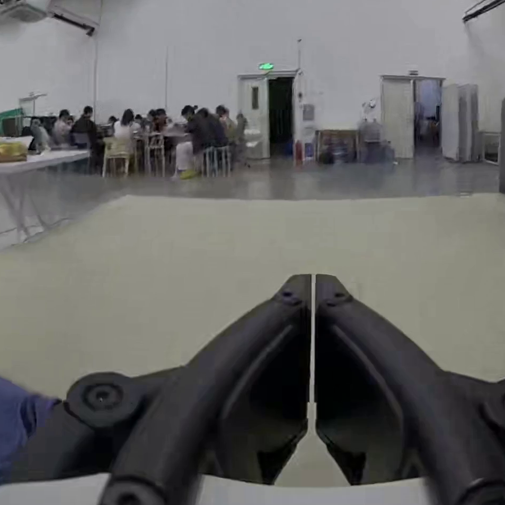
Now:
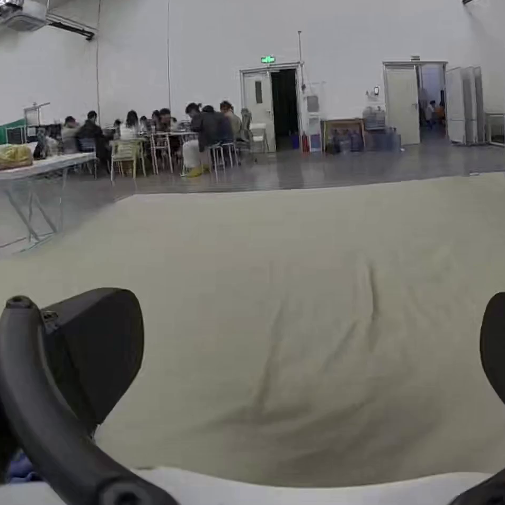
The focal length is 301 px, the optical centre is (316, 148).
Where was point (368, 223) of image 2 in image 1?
[358, 240]
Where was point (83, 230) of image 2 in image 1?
[74, 230]
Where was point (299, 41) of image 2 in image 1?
[298, 49]
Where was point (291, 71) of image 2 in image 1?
[289, 79]
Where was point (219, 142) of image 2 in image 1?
[213, 145]
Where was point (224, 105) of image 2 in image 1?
[220, 109]
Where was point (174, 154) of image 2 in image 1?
[167, 155]
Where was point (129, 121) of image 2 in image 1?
[125, 119]
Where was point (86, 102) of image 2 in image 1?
[82, 96]
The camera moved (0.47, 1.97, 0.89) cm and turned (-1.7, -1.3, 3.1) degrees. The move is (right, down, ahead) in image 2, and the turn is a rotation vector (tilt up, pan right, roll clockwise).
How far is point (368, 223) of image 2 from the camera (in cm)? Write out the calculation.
Same point in image 1: (358, 240)
Lens distortion: small
With the camera's turn undone = (358, 240) rotated by (1.7, 1.3, -3.1) degrees = (369, 228)
Shift in y = 228 - 223 = 5 px, too small to triangulate
Depth by eye ≈ 87.9 cm
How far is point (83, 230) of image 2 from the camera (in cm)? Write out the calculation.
Same point in image 1: (74, 230)
Lens distortion: too large to triangulate
Depth by eye ≈ 85.5 cm
